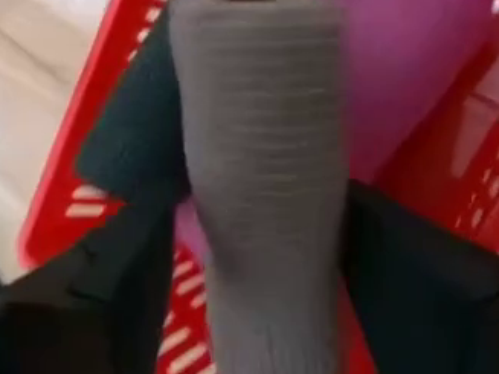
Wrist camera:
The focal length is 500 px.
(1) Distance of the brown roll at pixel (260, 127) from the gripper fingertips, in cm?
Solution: Estimated at 3.3 cm.
